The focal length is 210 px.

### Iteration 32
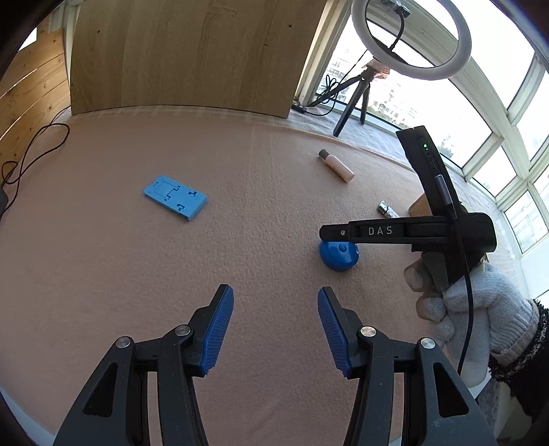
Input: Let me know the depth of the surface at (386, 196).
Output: Around 13.7 inches
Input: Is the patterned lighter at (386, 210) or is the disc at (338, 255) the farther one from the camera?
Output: The patterned lighter

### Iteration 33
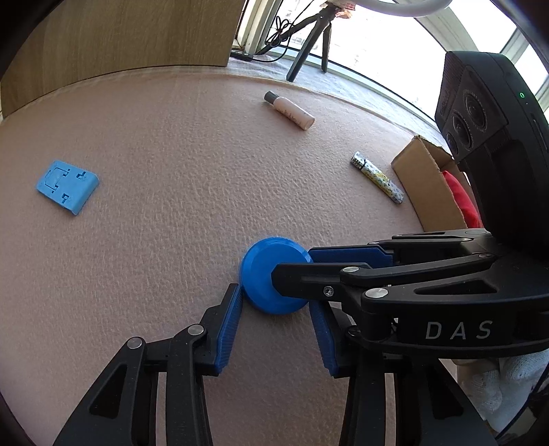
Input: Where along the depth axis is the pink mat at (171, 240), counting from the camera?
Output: Around 5.1 inches
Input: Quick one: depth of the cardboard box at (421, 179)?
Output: Around 8.7 inches
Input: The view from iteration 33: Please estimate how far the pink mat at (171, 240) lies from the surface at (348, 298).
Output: Around 4.5 inches
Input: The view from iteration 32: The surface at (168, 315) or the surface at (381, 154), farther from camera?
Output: The surface at (381, 154)

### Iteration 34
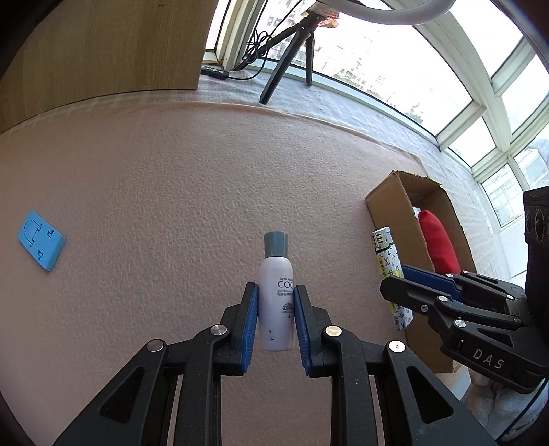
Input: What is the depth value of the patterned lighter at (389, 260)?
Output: Around 5.5 inches
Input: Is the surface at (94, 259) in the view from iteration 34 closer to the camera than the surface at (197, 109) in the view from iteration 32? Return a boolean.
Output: True
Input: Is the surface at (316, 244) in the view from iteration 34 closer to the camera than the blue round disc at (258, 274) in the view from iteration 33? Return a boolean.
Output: False

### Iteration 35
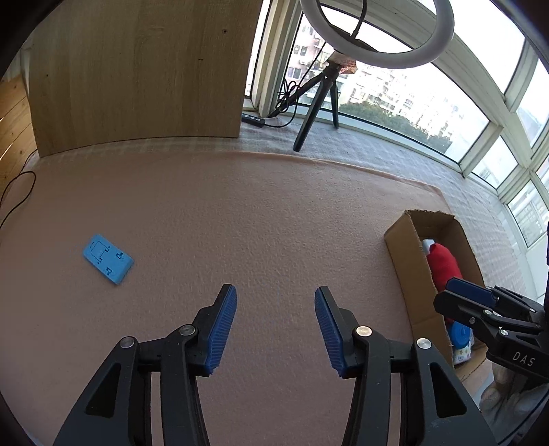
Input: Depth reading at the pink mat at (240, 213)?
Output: Around 10.7 inches
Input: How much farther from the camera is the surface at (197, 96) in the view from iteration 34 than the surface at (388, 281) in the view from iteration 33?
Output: 7.6 inches
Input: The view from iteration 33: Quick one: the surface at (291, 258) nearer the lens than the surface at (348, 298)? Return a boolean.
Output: False
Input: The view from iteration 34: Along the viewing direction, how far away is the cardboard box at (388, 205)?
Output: Around 9.0 inches
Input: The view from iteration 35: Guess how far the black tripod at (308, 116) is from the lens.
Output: Around 13.7 inches
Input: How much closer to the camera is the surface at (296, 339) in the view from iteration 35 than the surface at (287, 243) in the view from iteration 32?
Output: 1.4 inches
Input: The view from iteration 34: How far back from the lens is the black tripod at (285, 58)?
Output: Around 10.0 inches
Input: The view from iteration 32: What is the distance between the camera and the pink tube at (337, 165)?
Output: Around 12.8 inches
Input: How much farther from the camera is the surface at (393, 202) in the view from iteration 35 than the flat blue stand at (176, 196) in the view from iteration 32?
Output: 5.5 inches
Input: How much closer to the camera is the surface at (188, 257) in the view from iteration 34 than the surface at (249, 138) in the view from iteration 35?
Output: 8.3 inches
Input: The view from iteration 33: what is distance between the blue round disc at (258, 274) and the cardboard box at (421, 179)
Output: Around 9.6 inches
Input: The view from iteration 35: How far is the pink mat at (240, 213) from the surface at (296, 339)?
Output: Around 6.7 inches
